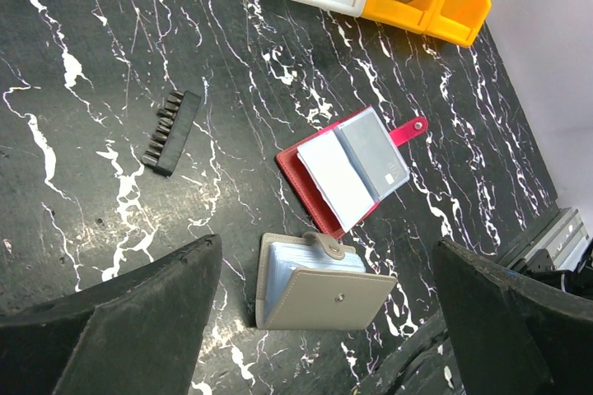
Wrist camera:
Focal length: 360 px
**If the robot picked up the closed grey case at x=318, y=284, would it need to carry it left or right to reach the small black bit holder at x=171, y=132?**
Left.

**Pretend the robot grabs the silver-grey card at x=374, y=152 and brings it to the small black bit holder at x=171, y=132. Does the gripper carry it left or right in the frame?**
Left.

**Going from the small black bit holder at x=171, y=132 to the red card holder at x=297, y=169, what are the camera-frame left/right, up/down and forward/back distances? Give it in mm.**
Right by 97 millimeters, down by 24 millimeters, forward by 67 millimeters.

**With an aperture of 47 millimeters, is the gripper wide enough for the small black bit holder at x=171, y=132?**
Yes.

**Is the closed grey case at x=318, y=284 thinner than 30 millimeters across?**
No.

**With respect to the picture, does the red card holder at x=297, y=169 head down or up to reach the closed grey case at x=318, y=284?**
Down.

**To reach the closed grey case at x=318, y=284, which vertical direction in the picture must the silver-grey card at x=374, y=152 travel?**
Down.

